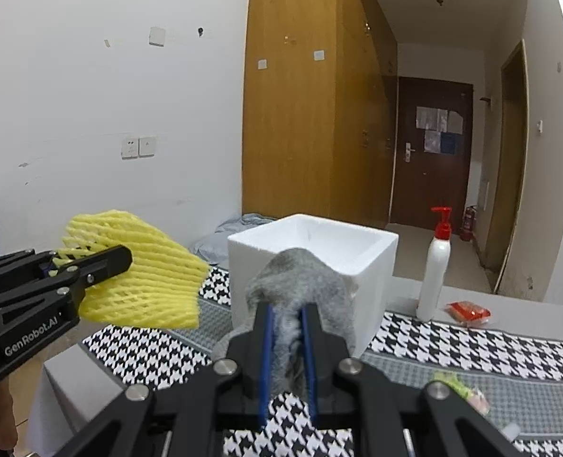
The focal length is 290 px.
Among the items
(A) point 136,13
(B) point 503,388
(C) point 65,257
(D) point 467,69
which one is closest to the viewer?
(C) point 65,257

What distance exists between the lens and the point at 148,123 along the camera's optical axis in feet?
3.735

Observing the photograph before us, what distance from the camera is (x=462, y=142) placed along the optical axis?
314.6cm

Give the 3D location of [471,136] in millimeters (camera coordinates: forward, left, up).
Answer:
(3063, -2464, 1224)

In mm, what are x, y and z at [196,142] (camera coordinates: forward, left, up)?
(1425, 441, 450)

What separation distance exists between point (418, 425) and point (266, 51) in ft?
6.058

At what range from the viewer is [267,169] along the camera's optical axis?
172.5 cm

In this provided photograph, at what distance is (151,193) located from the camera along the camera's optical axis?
4.058 ft

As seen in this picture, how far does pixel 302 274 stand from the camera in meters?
0.142

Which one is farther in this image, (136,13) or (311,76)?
(311,76)

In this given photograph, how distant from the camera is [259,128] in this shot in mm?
1678

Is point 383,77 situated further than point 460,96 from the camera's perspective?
No

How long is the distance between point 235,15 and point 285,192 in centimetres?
117.5

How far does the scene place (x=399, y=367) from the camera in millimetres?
350

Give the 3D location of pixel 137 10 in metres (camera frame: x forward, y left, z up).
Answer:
(0.886, 0.635, 0.960)

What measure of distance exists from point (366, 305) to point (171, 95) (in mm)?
1298

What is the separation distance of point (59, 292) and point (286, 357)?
0.111m

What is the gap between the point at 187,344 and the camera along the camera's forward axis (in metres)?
0.397

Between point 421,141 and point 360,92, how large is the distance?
2.069 m

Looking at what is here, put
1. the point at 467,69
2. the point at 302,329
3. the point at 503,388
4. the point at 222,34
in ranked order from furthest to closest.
1. the point at 467,69
2. the point at 222,34
3. the point at 503,388
4. the point at 302,329

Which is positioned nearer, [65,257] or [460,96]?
[65,257]

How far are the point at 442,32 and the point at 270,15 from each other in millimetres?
2493

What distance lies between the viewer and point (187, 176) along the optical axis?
1.416m
